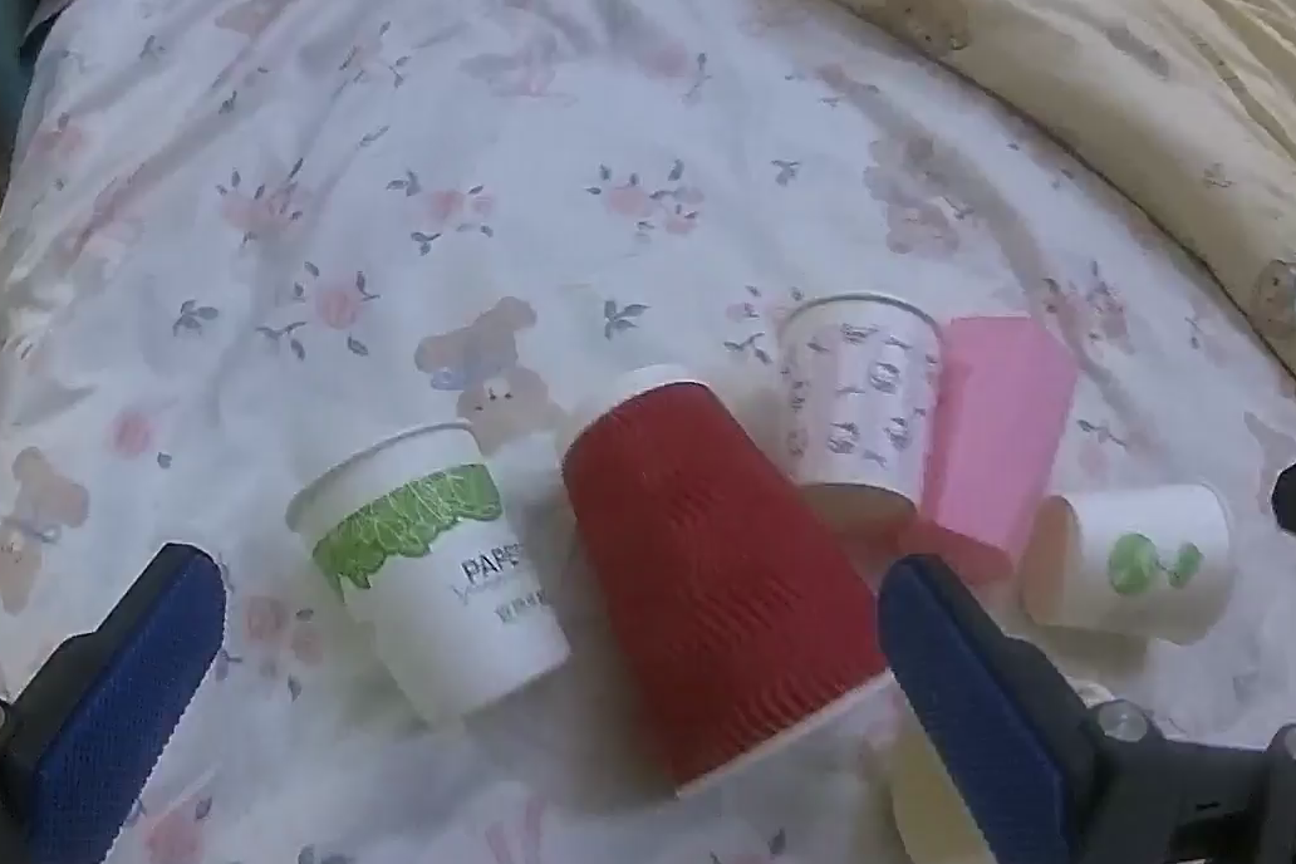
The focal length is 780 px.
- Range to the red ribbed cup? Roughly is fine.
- approximately 20 centimetres
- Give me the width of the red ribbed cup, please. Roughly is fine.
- approximately 7 centimetres
